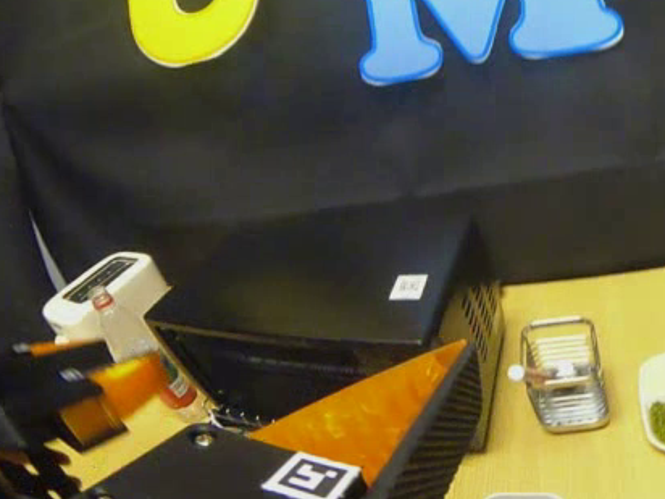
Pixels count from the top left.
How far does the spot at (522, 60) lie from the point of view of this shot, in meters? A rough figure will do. About 0.55 meters from the camera.
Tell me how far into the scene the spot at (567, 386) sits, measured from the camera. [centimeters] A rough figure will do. About 47 centimeters.
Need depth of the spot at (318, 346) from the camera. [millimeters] 459 millimeters from the camera.
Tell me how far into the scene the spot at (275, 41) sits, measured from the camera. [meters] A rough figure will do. Its depth is about 0.68 meters.
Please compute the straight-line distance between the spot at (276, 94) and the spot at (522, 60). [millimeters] 355 millimeters
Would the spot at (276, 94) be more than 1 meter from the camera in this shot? No.
